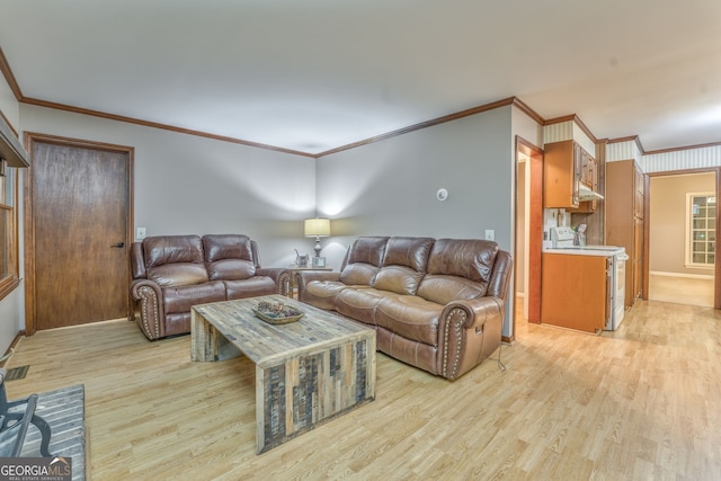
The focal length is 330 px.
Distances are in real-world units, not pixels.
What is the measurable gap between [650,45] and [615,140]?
2869 millimetres

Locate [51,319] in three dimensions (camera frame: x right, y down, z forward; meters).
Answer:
(-3.27, 0.83, 3.50)

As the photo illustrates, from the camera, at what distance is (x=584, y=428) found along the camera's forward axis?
1.86 meters

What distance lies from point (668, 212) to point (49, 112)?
10957 millimetres

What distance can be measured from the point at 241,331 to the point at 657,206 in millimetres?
9505

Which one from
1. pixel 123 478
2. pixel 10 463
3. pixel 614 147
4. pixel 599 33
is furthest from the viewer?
pixel 614 147

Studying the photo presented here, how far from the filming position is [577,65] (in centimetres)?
253

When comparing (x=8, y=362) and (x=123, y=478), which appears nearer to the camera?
(x=123, y=478)

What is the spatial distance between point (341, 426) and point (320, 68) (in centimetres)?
251

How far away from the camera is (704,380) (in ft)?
8.05

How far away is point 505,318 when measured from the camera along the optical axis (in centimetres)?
323

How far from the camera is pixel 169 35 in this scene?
7.08 feet

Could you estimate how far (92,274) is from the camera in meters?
3.71

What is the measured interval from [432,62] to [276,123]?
207 cm

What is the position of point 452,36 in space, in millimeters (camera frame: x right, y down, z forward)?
(599, -1330, 2158)

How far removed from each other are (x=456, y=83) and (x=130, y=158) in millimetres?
3634

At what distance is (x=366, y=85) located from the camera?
2.89 meters

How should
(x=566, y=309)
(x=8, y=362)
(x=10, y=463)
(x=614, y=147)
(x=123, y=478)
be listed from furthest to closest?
(x=614, y=147)
(x=566, y=309)
(x=8, y=362)
(x=123, y=478)
(x=10, y=463)

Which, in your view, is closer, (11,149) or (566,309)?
(11,149)

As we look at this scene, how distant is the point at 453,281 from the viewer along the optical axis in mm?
3010

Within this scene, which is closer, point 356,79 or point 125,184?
point 356,79

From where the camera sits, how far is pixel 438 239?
12.0 ft

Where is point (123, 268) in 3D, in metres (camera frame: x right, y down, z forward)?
(-2.77, 0.33, 3.87)
